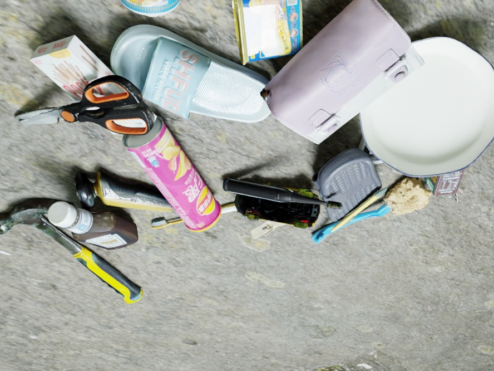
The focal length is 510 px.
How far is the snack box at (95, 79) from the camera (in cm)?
69.4
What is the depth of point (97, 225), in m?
0.812
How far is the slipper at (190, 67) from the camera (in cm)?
71.6
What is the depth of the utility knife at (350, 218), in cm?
96.2
